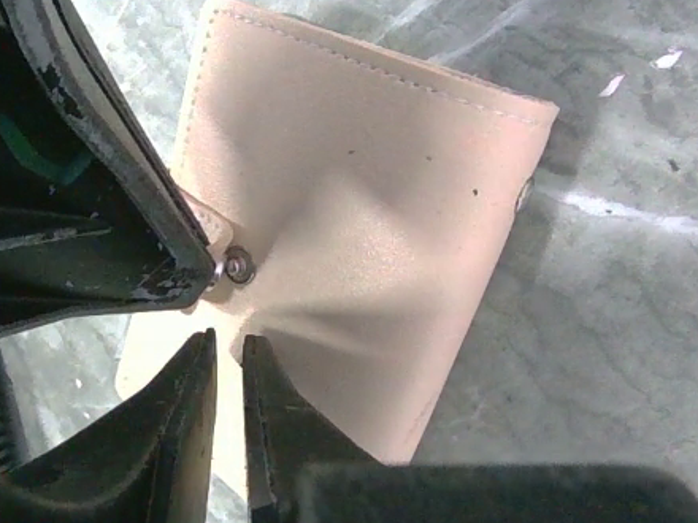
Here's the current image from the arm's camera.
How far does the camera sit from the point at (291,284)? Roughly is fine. Looks like 14 cm.
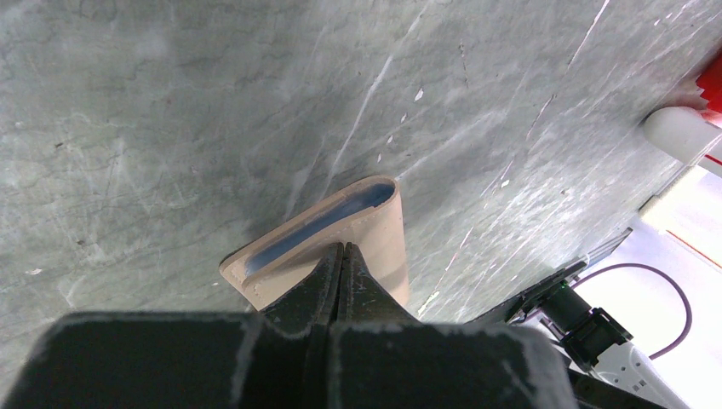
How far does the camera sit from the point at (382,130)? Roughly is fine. Looks like 15 cm.
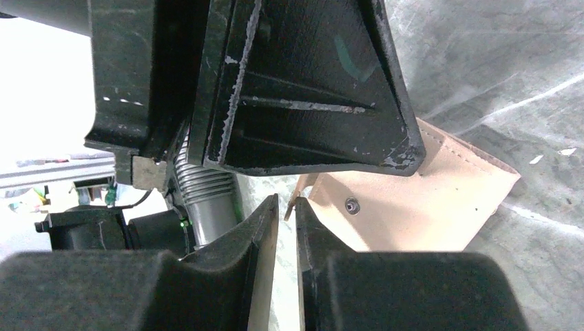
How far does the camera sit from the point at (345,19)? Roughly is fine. Looks like 8 cm.
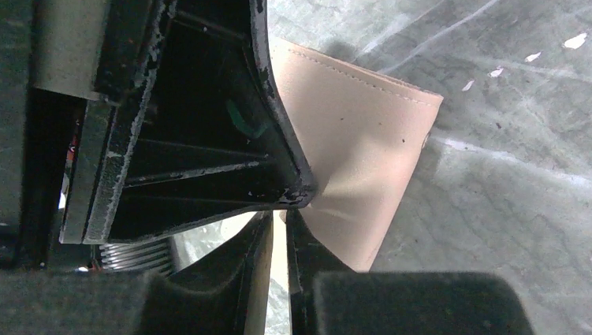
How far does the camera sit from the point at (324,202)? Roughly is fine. Looks like 14 cm.
